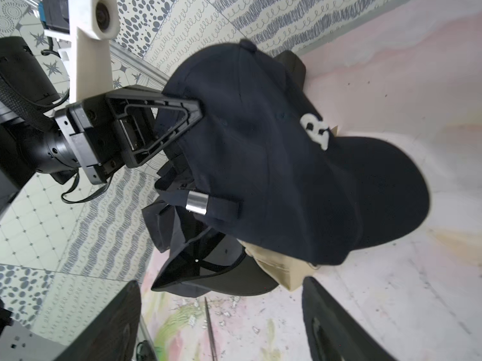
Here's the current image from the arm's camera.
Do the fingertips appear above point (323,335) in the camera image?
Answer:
Yes.
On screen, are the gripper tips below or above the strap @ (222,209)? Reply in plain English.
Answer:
The gripper tips appear below the strap @ (222,209) in the photo.
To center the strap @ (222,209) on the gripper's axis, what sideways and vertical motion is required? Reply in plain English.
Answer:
Move the gripper 0.2 centimetres to the right and 2.4 centimetres down.
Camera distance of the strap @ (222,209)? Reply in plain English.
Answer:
About 18.3 centimetres.
